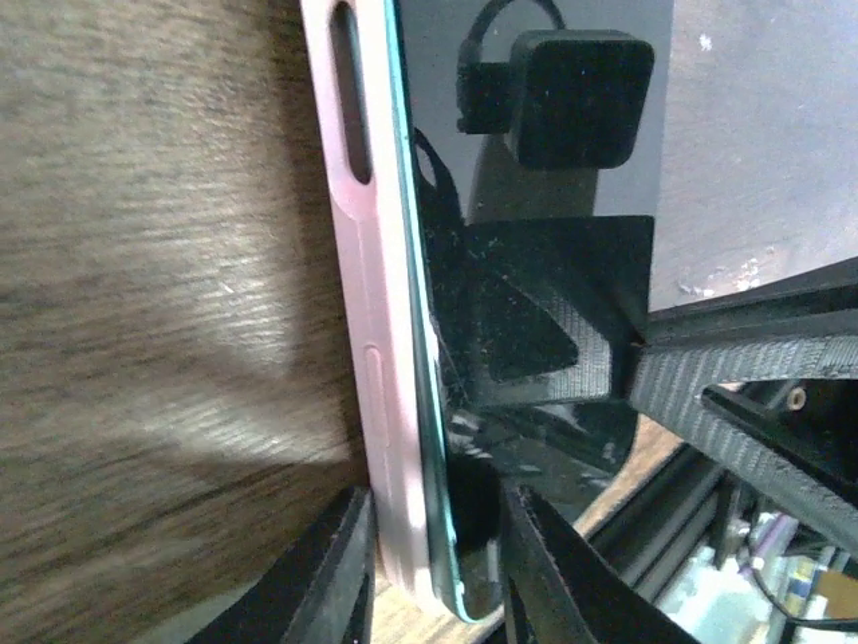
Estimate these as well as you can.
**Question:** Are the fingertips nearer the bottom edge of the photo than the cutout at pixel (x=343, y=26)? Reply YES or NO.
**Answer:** YES

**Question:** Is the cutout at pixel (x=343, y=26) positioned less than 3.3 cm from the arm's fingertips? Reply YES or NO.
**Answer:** NO

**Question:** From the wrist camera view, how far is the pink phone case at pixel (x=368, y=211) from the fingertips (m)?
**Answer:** 0.056 m

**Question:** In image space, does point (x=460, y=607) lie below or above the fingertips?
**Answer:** below

